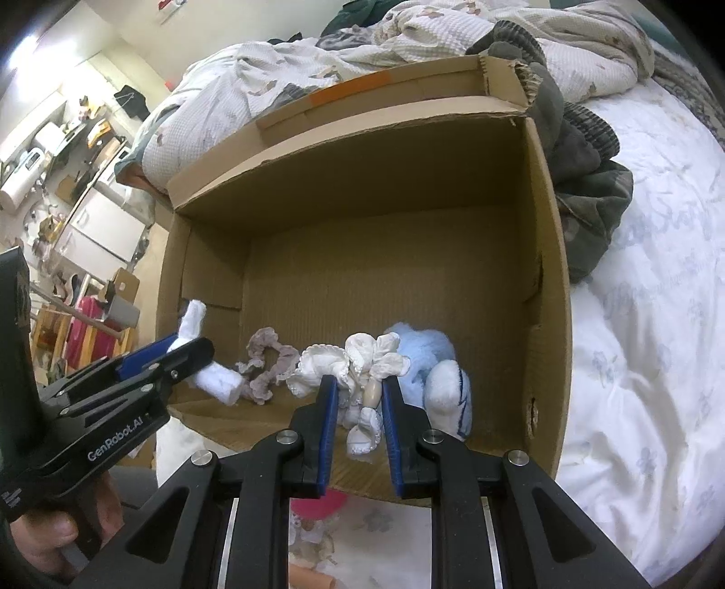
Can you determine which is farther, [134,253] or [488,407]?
[134,253]

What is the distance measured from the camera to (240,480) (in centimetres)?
6.2

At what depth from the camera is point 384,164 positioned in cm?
15.8

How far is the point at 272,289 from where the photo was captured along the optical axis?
0.278 m

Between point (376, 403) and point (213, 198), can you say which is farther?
point (213, 198)

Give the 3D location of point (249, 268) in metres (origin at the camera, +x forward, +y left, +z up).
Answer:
(0.296, 0.126, 0.052)

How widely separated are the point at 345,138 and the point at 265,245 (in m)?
0.184

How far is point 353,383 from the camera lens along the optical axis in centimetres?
11.7

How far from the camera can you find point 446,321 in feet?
0.663

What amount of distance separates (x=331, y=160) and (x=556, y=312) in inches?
5.94

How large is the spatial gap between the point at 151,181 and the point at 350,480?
61.3cm

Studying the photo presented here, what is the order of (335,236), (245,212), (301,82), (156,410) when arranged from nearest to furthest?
1. (156,410)
2. (245,212)
3. (335,236)
4. (301,82)

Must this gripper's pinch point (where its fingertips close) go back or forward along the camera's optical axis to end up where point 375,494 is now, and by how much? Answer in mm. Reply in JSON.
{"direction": "back", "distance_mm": 18}

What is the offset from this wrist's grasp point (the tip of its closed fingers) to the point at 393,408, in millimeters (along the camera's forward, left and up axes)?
(-36, -10, 4)

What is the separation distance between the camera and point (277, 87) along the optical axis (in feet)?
1.200

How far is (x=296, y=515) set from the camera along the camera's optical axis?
0.636 feet

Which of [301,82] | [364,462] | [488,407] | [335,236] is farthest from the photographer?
[301,82]

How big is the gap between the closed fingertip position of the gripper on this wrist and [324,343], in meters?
0.117

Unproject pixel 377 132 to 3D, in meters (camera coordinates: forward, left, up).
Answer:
(0.127, -0.009, 0.097)

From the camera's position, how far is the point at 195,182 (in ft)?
0.747

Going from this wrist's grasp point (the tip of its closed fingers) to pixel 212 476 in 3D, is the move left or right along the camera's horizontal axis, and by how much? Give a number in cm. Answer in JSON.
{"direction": "left", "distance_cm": 4.1}

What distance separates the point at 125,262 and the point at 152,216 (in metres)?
1.936

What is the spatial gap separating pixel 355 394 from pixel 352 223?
0.175 metres

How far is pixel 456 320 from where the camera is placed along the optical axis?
7.84 inches

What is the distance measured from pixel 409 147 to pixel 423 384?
0.450 ft

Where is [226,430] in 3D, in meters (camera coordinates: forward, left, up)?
(0.173, 0.097, -0.084)
